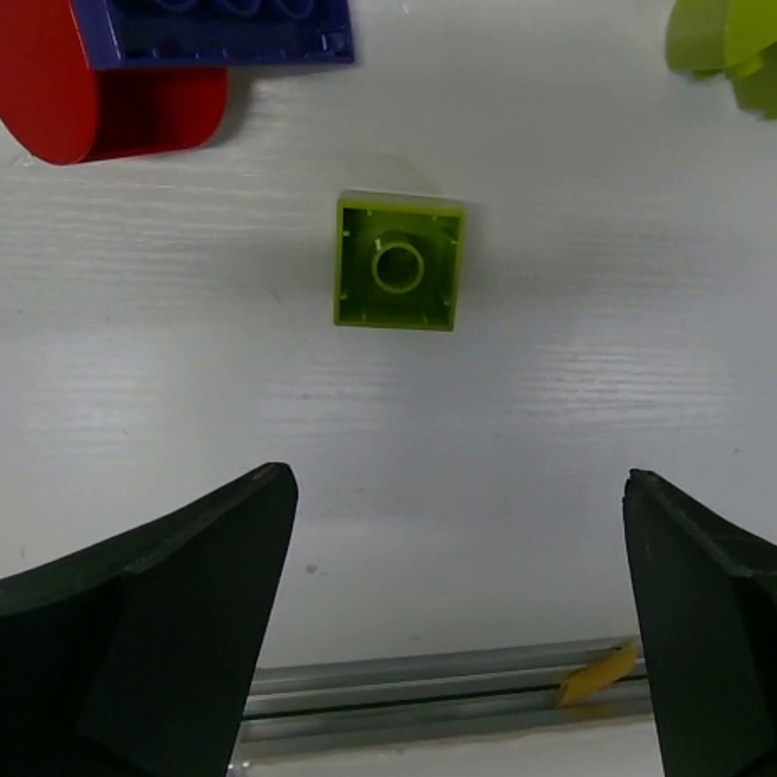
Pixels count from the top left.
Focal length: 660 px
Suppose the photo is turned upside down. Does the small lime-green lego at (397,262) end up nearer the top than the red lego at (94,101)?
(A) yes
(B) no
A

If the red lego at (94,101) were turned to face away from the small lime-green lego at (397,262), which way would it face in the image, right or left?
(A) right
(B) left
B

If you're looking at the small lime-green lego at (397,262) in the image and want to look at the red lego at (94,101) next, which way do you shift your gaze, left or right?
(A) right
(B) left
B

